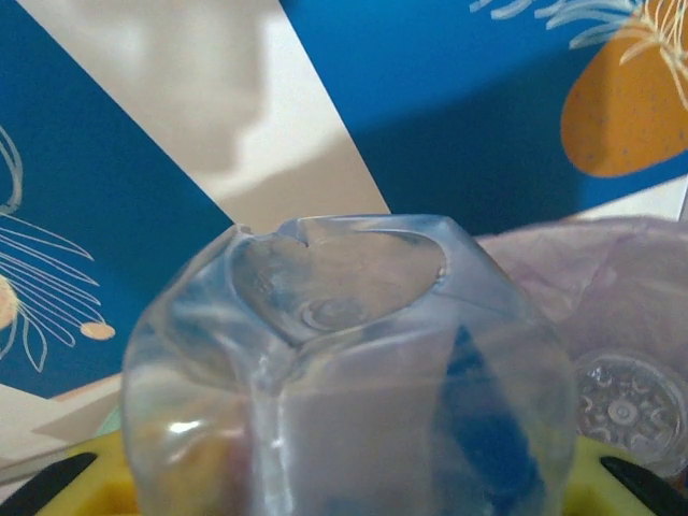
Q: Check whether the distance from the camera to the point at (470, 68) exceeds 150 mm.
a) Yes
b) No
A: a)
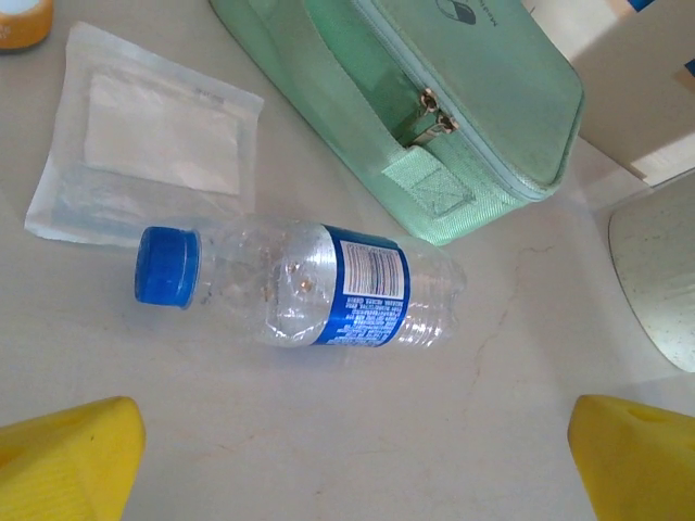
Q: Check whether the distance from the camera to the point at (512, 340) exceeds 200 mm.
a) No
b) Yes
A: b)
